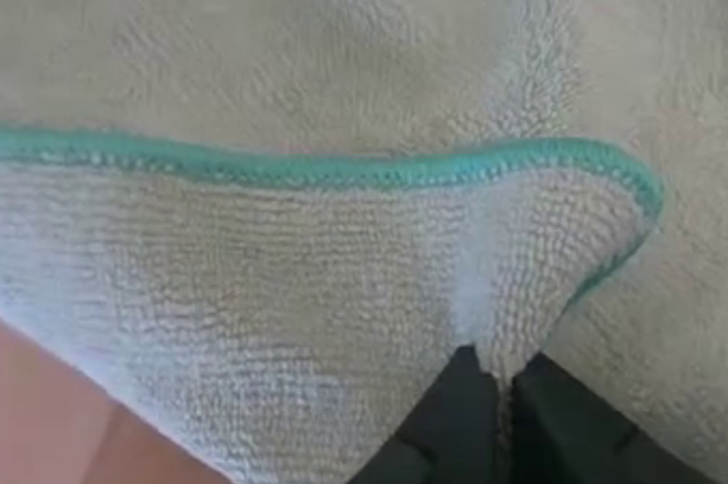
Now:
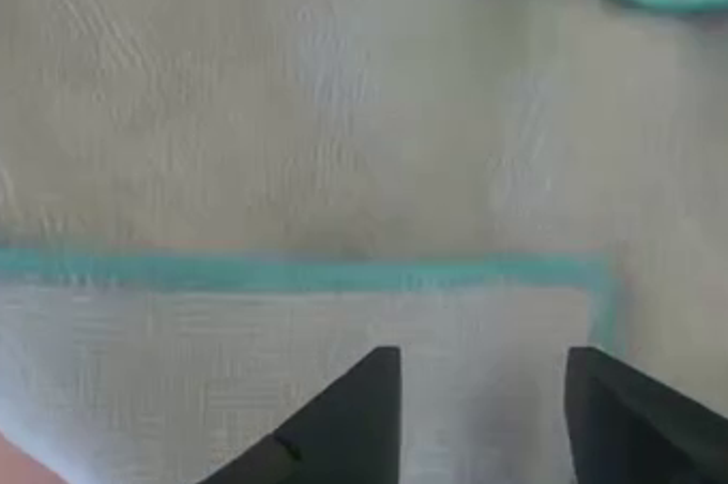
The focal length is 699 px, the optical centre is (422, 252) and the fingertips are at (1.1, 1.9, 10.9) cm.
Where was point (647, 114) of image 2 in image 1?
[661, 0]
